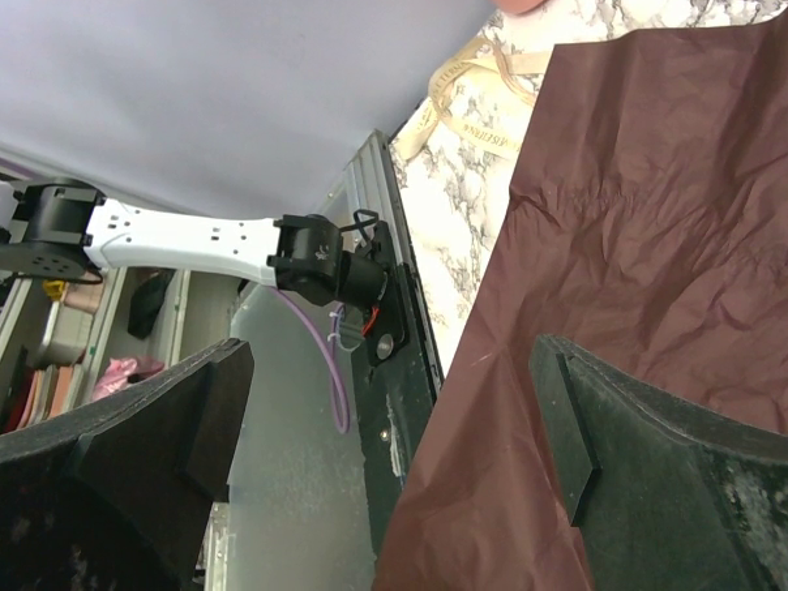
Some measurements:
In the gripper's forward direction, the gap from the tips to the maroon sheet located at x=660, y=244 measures 17 cm.
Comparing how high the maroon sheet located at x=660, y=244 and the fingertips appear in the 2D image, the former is higher.
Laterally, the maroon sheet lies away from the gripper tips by 18 cm to the right.
